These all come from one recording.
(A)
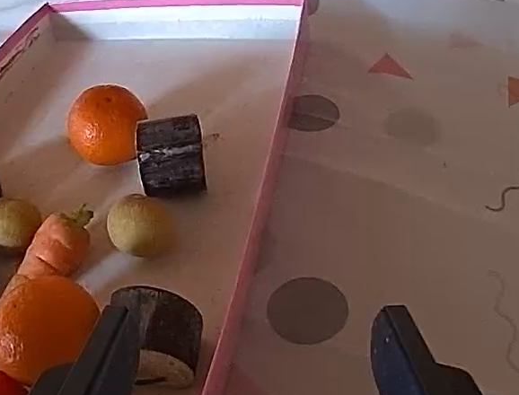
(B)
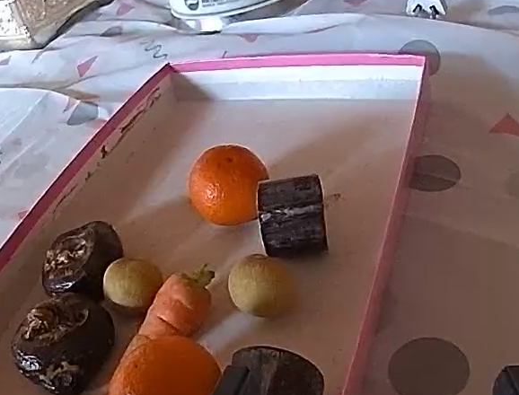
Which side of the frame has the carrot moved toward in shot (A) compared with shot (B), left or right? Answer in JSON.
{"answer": "left"}
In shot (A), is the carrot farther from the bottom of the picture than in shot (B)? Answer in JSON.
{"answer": "yes"}
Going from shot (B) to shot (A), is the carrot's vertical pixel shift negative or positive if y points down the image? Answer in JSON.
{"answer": "negative"}
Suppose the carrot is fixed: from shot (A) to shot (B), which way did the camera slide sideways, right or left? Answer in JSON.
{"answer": "left"}
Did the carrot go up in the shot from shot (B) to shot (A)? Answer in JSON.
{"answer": "yes"}
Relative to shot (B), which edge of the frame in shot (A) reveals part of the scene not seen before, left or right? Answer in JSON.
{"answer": "right"}
